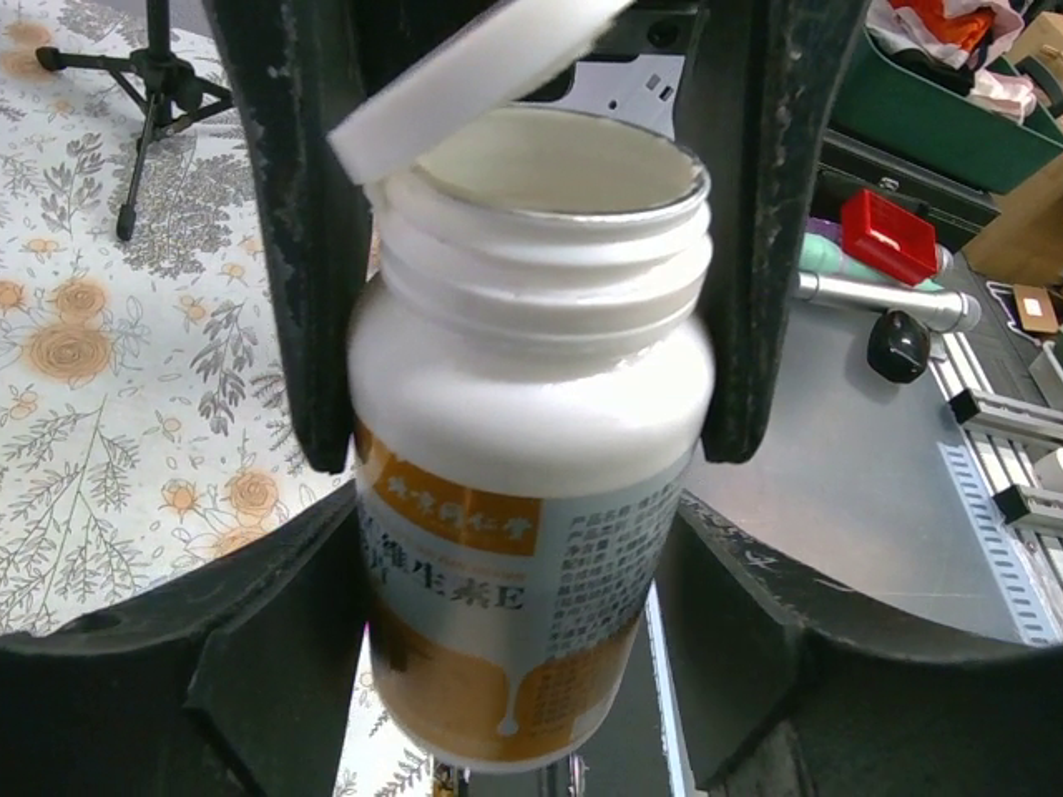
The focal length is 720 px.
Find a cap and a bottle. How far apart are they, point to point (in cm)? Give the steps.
Cap: pixel (522, 42), depth ≈ 5.8 cm
Bottle: pixel (532, 364), depth ≈ 7.8 cm
Offset across the image ≈ 2.5 cm
Depth offset = 7.8 - 5.8 = 2.0 cm
Straight-line distance = √(offset across the image² + depth offset²) = √(2.5² + 2.0²) = 3.2 cm
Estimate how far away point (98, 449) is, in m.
0.40
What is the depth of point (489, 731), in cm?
11.4
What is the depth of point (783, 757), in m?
0.07
